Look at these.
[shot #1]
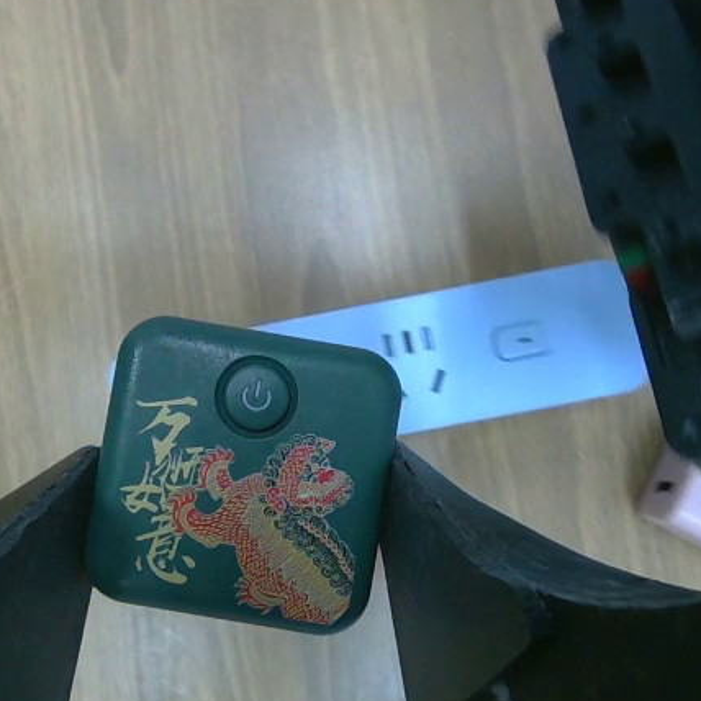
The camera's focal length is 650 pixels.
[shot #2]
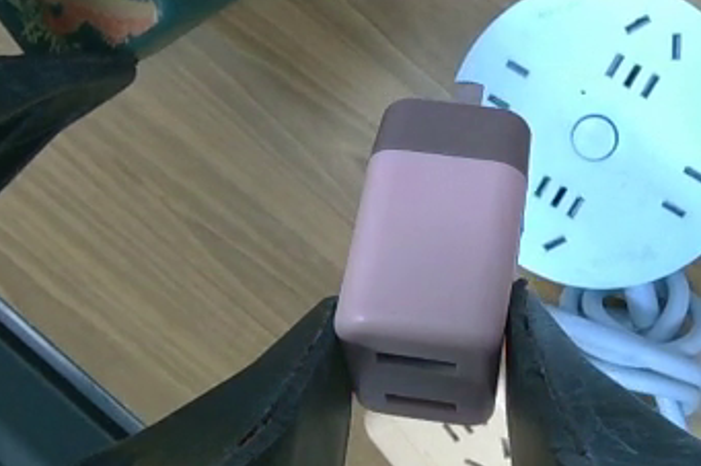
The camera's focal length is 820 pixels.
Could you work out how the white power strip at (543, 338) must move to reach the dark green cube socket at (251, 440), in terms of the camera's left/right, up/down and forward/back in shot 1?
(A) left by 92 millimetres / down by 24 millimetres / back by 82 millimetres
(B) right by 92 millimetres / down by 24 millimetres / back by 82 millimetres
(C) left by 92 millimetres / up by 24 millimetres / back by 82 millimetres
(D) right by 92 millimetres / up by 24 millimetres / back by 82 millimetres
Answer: A
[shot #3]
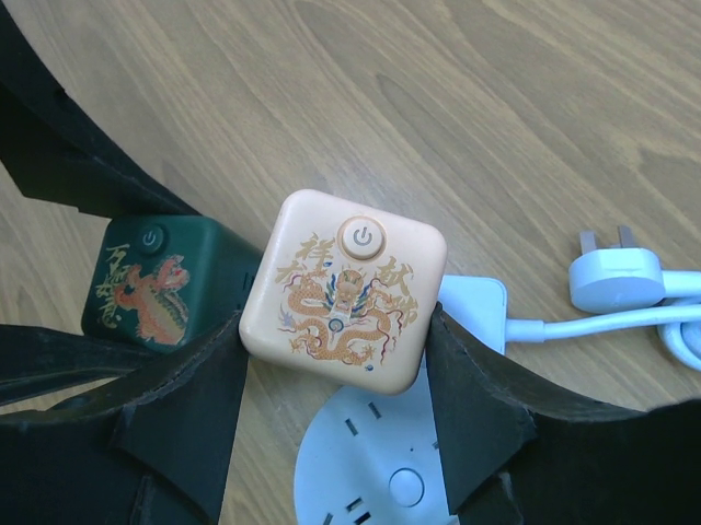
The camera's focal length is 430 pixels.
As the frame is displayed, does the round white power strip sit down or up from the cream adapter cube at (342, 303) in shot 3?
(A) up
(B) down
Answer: B
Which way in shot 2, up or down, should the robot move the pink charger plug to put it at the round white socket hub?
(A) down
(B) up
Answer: B
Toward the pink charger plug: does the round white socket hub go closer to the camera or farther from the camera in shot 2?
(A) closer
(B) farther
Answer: A
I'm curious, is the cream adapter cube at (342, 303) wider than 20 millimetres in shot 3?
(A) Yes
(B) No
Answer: A
